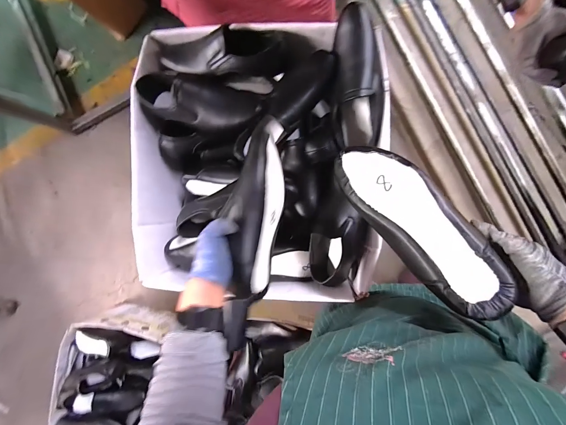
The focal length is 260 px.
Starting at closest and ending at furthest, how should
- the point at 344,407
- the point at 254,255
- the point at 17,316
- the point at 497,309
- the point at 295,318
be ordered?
the point at 344,407, the point at 497,309, the point at 254,255, the point at 295,318, the point at 17,316

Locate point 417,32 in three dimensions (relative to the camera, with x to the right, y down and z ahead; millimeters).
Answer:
(595, -800, 1161)

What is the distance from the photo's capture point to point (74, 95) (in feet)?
4.852

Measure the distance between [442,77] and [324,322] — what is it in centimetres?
117.1

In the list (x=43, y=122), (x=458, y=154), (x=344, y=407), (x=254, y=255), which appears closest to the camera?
(x=344, y=407)

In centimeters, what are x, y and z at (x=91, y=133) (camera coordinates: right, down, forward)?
(-110.0, -45.2, 150.4)

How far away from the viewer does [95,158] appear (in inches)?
62.25

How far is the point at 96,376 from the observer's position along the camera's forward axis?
1.030 metres

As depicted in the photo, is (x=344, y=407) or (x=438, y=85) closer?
(x=344, y=407)

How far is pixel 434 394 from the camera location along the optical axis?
7.38 inches

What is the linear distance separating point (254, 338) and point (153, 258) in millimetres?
482

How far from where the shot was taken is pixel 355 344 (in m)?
0.274

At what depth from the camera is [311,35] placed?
0.572m

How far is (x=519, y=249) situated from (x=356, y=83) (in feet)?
1.321

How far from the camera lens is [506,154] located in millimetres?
1061

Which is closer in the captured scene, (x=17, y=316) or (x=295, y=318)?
(x=295, y=318)

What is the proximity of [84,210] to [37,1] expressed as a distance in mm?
1245

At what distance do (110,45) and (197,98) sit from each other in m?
1.383

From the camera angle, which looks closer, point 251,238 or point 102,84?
point 251,238

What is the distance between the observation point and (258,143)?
45.4 centimetres

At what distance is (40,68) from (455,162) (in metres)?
2.216

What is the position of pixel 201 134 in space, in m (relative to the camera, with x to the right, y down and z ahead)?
(-0.196, -0.186, 0.625)

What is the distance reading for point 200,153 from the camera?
663 mm
